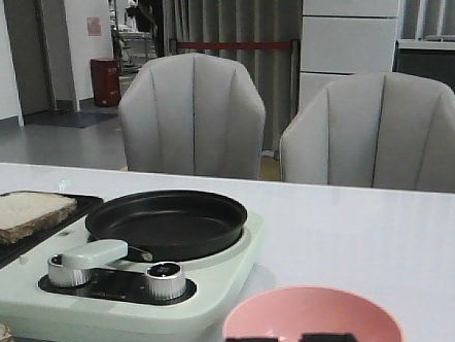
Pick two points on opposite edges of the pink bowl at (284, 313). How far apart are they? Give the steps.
Real size ≈ 13.1 cm
Edge pixels: (224, 324), (401, 331)
Size in pixels = sqrt((401 - 224)^2 + (331 - 324)^2) = 177 px
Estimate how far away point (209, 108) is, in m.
1.778
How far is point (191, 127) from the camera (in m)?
1.807
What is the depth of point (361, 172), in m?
1.345
